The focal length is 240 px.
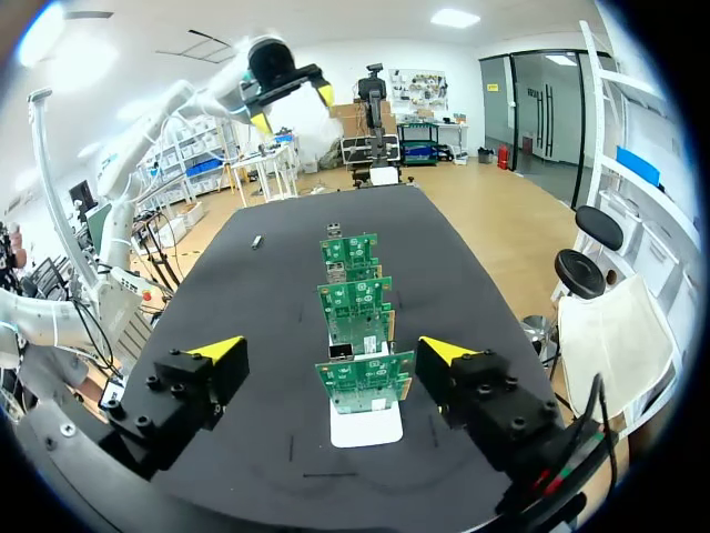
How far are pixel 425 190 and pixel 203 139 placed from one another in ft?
12.492

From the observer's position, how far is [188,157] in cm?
345.8

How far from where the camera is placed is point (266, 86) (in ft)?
0.969

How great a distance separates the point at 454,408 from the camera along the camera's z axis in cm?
6.4

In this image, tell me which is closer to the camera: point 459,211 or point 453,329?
point 453,329

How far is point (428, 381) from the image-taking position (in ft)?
0.290

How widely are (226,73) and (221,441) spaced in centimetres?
64.1

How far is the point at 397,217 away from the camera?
60.0cm

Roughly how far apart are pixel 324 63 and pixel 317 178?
209.0 centimetres

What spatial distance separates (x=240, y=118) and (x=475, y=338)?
0.658 m

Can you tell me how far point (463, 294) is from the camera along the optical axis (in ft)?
1.153

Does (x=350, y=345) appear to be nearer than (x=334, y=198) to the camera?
Yes

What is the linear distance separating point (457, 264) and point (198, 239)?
292.0cm

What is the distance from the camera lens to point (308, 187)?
3.127 meters

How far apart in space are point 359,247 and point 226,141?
4.124 meters

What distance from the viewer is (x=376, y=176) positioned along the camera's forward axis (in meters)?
2.217

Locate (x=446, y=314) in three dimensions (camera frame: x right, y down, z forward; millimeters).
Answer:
(162, 85, 326)

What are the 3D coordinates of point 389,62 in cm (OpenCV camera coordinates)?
(84.7, -336.9, 289.4)

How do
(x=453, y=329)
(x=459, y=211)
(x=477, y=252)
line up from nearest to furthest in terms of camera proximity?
(x=453, y=329), (x=477, y=252), (x=459, y=211)

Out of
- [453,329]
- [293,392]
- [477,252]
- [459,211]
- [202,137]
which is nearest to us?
[293,392]

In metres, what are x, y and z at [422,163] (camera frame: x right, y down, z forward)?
(1.348, -1.578, 3.484)

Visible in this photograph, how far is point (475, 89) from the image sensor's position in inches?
120.35
